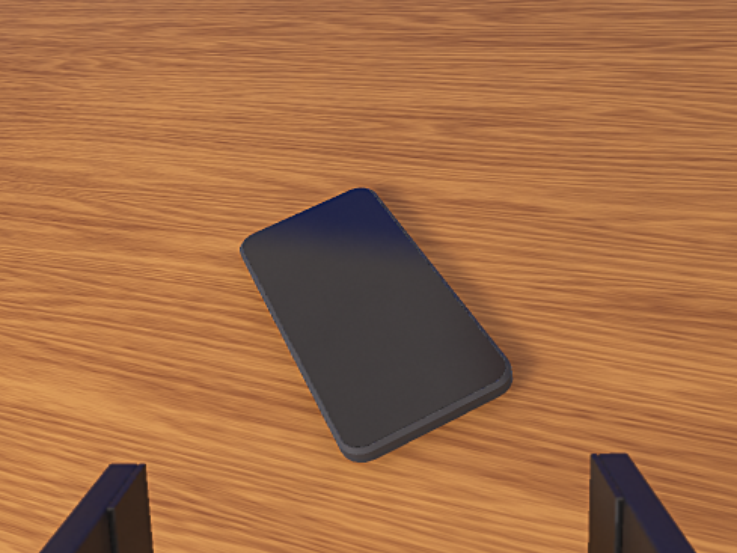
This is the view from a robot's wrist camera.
**Could you check if the phone @ (373, 324) is closer to the camera than 21 inches? (Y/N)**
Y

**Work out how far the spot at pixel (318, 446) is from the camera's viewpoint. In inches, please. Roughly is fine. Number only.**
12

**how much deeper in the frame is the spot at pixel (302, 324) than the spot at pixel (704, 463)
In inches, please. Roughly is fine. Number only.**
3

**Find the distance between the spot at pixel (632, 186) and the camera. In inches, please. Roughly is fine. Number only.**
15

**Which sits closer to the camera, the spot at pixel (719, 407) or the spot at pixel (262, 394), in this frame?**
spot at pixel (719, 407)

**How far do you reckon the spot at pixel (632, 186) is from the phone @ (373, 324) (inches)? Roughly is fine. Number only.**
5

**Straight-line distance, the spot at pixel (704, 463) to the spot at pixel (302, 324) (inches)? Roughly is fine. Number only.**
6

